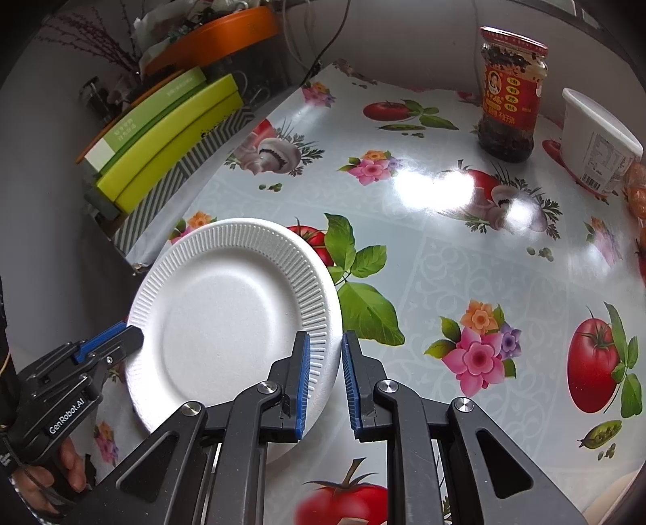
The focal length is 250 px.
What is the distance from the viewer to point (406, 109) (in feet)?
0.87

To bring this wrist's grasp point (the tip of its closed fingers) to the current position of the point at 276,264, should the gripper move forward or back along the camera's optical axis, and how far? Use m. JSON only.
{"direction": "forward", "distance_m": 0.022}

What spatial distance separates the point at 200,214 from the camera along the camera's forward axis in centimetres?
21.8

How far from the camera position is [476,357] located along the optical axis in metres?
0.12

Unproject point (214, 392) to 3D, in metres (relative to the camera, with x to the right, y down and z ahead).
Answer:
(-0.066, 0.073, 0.130)

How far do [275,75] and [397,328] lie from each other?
21.49 inches

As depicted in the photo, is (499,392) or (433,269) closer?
(499,392)

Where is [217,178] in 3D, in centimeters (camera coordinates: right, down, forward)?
(-10.8, -9.8, 22.4)

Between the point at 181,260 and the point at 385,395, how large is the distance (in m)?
0.17

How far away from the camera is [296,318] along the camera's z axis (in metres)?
0.14

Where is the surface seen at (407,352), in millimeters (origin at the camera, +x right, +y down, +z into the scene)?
(48, 45, 130)

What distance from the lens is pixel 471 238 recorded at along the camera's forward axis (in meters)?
0.15

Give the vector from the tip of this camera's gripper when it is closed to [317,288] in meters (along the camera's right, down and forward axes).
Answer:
(-0.004, -0.028, 0.008)

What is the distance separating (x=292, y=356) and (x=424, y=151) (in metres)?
0.22

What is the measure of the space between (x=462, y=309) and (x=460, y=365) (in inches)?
1.35

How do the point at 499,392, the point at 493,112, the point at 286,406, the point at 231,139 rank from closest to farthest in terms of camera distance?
the point at 286,406 < the point at 499,392 < the point at 493,112 < the point at 231,139

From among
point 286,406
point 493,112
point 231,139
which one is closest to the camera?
point 286,406

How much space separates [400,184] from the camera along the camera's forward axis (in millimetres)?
195

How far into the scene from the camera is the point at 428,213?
0.17 meters

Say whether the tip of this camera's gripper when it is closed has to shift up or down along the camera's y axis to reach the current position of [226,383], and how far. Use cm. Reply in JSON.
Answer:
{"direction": "down", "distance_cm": 2.9}

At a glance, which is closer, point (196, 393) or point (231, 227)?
point (196, 393)

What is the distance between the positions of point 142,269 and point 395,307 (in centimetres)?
30.3

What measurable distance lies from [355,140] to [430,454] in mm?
279

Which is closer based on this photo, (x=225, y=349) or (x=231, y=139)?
(x=225, y=349)

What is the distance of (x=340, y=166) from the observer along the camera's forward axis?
0.740 ft

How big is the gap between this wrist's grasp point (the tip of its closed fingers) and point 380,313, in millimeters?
40

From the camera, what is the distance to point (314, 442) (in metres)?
0.12
